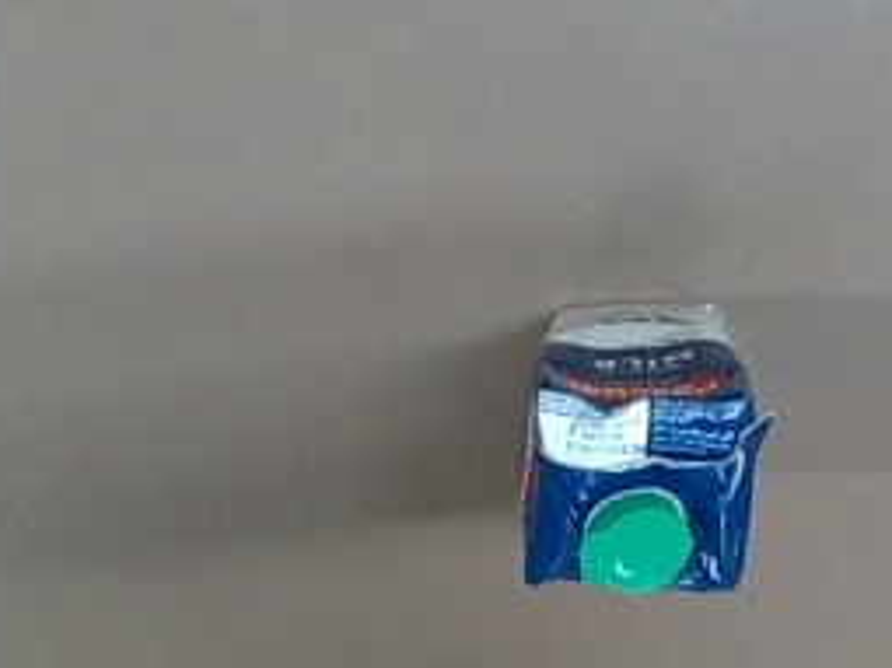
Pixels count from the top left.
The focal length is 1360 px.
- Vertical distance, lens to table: 59.1 centimeters
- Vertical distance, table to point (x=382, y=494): 0.0 centimeters
